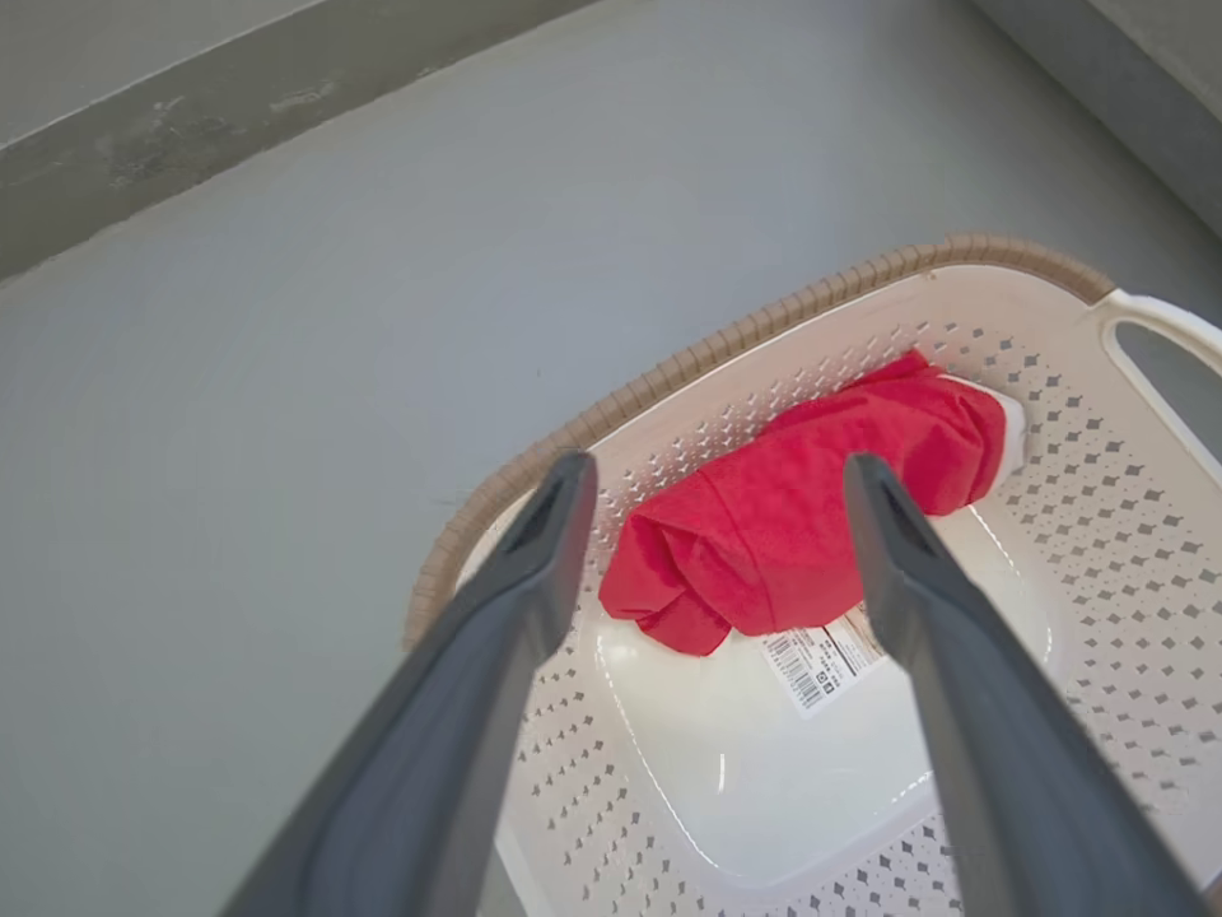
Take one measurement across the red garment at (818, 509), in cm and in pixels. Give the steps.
Actual span ≈ 20.0 cm
Edge pixels: (638, 625), (998, 395)
Span in pixels = √((998 − 638)² + (625 − 395)²) = 427 px
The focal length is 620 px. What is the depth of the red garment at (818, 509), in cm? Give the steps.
Distance = focal length × actual span ÷ span in pixels = 620 × 20.0 ÷ 427 = 29.0 cm
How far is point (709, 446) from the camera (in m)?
0.266
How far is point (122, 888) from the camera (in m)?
0.287
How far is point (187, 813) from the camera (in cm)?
29.9
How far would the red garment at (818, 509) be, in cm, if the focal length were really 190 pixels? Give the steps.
Distance = focal length × actual span ÷ span in pixels = 190 × 20.0 ÷ 427 = 8.9 cm
